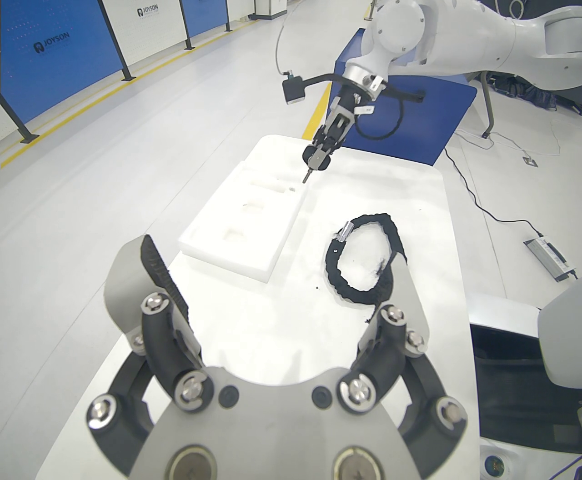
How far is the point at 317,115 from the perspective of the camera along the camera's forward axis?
2115mm

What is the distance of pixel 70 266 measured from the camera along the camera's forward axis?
1.166 meters

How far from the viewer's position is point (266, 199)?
0.534 meters

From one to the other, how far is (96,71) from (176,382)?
3.693 metres

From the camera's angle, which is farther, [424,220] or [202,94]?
[202,94]

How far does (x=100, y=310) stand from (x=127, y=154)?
1.340m

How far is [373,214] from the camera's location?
52.4 centimetres

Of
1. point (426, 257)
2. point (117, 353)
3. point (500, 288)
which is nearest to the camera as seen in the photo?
point (117, 353)

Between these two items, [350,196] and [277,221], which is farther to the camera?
[350,196]

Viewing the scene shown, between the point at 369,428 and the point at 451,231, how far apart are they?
0.627 m

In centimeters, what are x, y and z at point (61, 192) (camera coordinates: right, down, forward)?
(-159.5, -37.5, 149.6)

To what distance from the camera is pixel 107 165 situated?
167.2 centimetres

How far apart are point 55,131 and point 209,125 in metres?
1.607

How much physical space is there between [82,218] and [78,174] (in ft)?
1.741

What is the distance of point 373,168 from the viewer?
66.8 centimetres

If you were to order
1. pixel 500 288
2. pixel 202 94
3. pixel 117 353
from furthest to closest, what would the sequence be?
pixel 202 94 > pixel 500 288 > pixel 117 353

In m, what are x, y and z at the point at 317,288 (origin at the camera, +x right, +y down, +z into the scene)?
(0.077, 0.089, 0.431)

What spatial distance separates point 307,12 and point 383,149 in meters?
7.293

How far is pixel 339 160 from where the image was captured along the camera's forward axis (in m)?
0.689

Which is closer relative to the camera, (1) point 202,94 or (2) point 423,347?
(2) point 423,347

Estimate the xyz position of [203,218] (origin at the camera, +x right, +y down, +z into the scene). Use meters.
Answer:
(-0.167, -0.056, 0.481)

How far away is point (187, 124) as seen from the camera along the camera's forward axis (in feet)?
6.588

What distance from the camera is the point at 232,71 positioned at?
2775mm
